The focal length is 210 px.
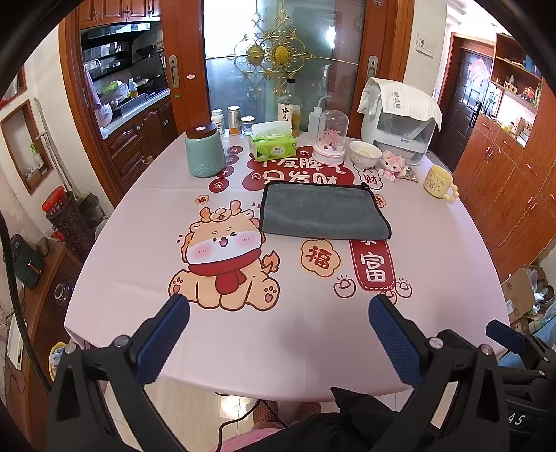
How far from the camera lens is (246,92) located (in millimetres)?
734

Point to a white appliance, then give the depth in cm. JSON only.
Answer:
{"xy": [400, 122], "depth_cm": 58.2}

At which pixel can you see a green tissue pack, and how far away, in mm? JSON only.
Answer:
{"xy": [273, 148], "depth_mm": 612}

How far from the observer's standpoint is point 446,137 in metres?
2.237

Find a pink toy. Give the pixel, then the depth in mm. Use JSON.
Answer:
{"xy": [394, 167], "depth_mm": 583}

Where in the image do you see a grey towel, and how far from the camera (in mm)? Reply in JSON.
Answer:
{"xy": [323, 212], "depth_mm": 484}

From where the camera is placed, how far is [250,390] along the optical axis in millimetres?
261

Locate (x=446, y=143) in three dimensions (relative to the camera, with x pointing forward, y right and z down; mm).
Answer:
(2262, 2582, -1402)

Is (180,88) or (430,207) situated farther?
(180,88)

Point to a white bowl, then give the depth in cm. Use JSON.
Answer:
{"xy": [365, 155], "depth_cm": 62.2}

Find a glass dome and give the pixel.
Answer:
[332,137]

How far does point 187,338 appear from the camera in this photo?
12.07 inches

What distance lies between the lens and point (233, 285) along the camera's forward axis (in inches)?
14.79

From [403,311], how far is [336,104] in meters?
0.786

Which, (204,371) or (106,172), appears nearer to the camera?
(204,371)

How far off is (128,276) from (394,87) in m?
0.925

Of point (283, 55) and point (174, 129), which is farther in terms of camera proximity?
point (174, 129)

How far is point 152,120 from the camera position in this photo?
1.475m

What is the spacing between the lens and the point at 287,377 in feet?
0.904

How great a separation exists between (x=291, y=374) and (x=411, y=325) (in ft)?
0.888

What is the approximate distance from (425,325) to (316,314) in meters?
0.231

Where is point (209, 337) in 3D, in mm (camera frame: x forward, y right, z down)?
(313, -111, 168)

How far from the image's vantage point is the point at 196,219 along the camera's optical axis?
477mm
